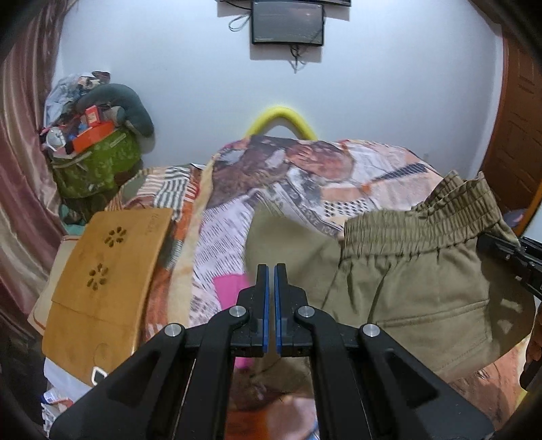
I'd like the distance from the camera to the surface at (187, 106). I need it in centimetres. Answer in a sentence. The surface at (187, 106) lies at roughly 110.1 cm from the camera.
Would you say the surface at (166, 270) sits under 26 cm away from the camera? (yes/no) no
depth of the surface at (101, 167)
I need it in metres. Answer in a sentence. The distance between the lens and the surface at (101, 167) is 0.854 m.
